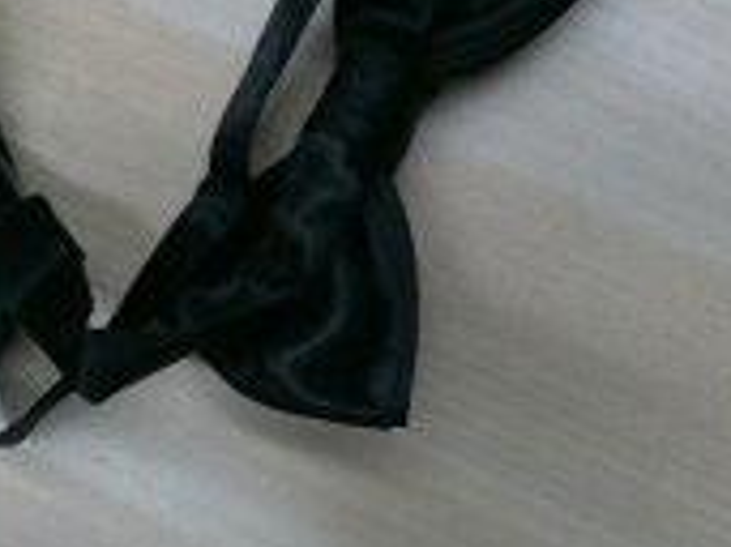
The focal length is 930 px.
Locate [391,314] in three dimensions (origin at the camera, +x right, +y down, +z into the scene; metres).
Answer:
(0.004, 0.007, 0.159)

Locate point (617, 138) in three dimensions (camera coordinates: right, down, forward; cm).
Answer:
(4.5, -2.4, 17.1)

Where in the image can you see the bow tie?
(348,211)

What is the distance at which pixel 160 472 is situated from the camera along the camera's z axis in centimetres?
17.0

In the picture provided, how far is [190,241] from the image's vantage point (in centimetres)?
16.4

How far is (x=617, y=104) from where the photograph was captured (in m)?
0.171

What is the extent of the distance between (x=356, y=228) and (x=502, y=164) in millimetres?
31

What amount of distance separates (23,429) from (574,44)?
0.398 feet

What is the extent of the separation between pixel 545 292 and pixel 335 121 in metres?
0.049

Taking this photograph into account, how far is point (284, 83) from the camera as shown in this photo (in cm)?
17.2

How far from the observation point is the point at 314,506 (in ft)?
0.555

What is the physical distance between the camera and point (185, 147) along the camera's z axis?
171mm

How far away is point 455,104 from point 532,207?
0.023 metres

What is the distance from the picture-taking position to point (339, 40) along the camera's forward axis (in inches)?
6.54

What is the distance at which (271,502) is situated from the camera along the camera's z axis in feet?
0.556
